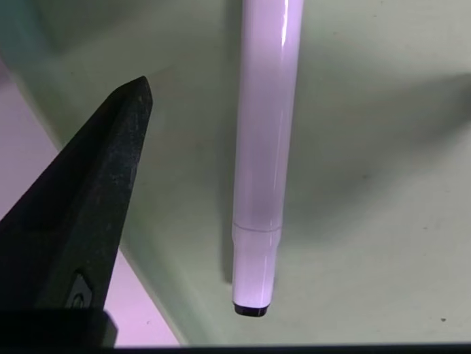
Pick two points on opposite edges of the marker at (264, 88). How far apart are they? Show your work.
Real size: about 1.6 cm
Edge pixels: (239, 87), (295, 91)
Apparent size = sqrt((295 - 239)^2 + (91 - 87)^2) = 56 px
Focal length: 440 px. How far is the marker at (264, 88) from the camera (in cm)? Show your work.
Distance from the camera = focal length * real size / apparent size = 440 * 1.6 / 56 = 12.6 cm
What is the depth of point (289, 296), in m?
0.158
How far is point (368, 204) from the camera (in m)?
0.144
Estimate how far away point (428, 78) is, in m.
0.130
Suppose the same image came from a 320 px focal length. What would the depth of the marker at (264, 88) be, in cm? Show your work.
Distance from the camera = focal length * real size / apparent size = 320 * 1.6 / 56 = 9.1 cm
